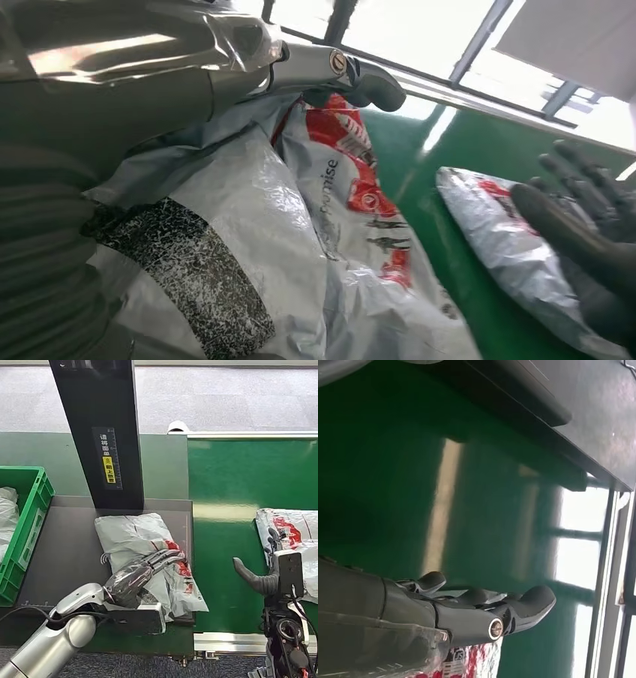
I'd like the distance from the camera to the spot at pixel column 436, row 77.
A: 2.93 metres
B: 1.48 metres
A
Find out if the spot at pixel column 445, row 80 is farther than 6.4 metres from the camera
A: Yes
B: No
B
what is distance between the spot at pixel column 436, row 77 and the spot at pixel column 445, row 80
A: 0.05 metres
B: 0.03 metres
C: 0.09 metres
C
